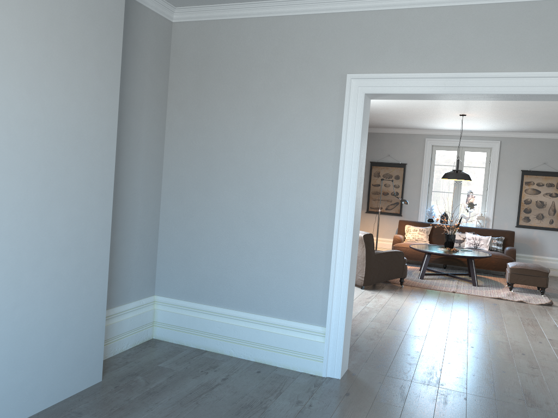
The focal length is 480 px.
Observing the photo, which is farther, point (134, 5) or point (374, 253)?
point (374, 253)

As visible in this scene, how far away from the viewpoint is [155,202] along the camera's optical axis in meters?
4.02

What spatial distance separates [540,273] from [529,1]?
521 cm

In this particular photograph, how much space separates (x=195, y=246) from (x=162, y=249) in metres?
0.33

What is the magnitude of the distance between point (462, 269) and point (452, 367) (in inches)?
225

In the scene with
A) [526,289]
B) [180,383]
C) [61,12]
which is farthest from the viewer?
[526,289]

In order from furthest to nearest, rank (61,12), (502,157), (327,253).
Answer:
1. (502,157)
2. (327,253)
3. (61,12)

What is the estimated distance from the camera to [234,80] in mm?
3808

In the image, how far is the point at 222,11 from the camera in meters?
3.80

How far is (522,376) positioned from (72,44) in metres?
4.01

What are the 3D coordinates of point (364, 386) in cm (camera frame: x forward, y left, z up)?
(342, -61, -128)

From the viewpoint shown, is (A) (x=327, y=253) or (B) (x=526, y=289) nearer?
(A) (x=327, y=253)

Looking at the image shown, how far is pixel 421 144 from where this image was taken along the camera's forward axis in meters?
10.2

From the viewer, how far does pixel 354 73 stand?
3.46 m

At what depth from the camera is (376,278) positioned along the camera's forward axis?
677cm

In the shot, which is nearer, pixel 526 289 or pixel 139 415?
pixel 139 415

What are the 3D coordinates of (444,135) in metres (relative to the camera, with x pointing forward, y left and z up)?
(10.06, -3.44, 1.47)

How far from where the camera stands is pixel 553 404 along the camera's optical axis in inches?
133

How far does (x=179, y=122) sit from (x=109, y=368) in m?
1.96

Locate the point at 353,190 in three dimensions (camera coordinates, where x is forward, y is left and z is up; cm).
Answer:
(346, -53, 11)

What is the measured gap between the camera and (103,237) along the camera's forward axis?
10.1 feet

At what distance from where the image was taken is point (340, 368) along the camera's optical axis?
3.51 m

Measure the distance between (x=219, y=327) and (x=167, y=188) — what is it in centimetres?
122
